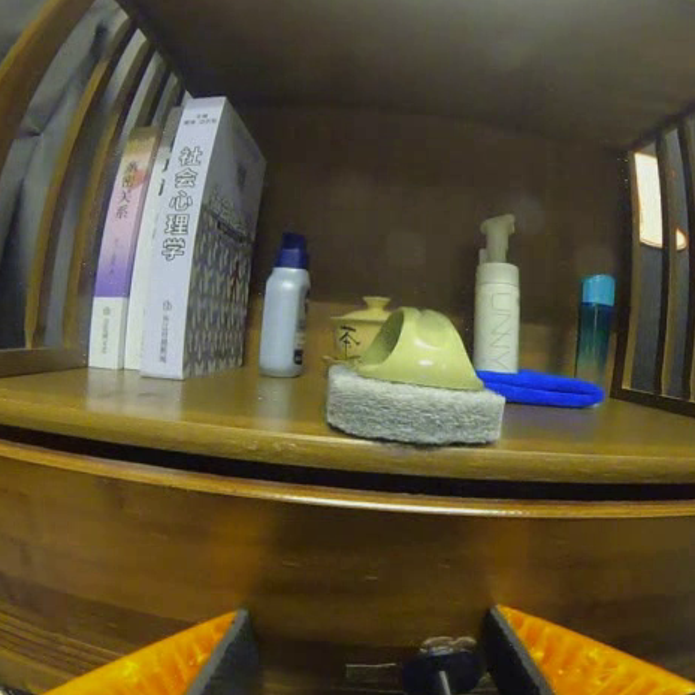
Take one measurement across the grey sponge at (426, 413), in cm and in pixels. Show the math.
Physical size ≈ 7.4 cm
Edge pixels: (327, 396), (501, 426)
Size in pixels = √((501 − 327)² + (426 − 396)²) = 177 px
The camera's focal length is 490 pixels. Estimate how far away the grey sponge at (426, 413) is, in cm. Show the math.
Depth = focal length × physical size ÷ size in pixels = 490 × 7.4 ÷ 177 = 20.5 cm
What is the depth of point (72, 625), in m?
0.15
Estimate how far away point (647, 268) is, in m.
0.48
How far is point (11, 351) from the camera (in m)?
0.26
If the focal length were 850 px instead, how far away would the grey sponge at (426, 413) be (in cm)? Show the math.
Depth = focal length × physical size ÷ size in pixels = 850 × 7.4 ÷ 177 = 35.5 cm
